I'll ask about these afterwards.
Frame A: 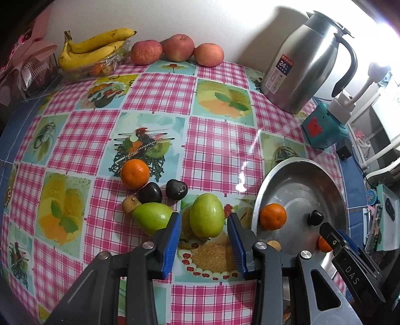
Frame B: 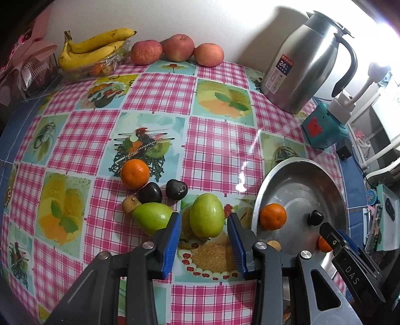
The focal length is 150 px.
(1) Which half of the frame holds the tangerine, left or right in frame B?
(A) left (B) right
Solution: B
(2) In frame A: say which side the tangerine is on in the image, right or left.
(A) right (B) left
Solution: A
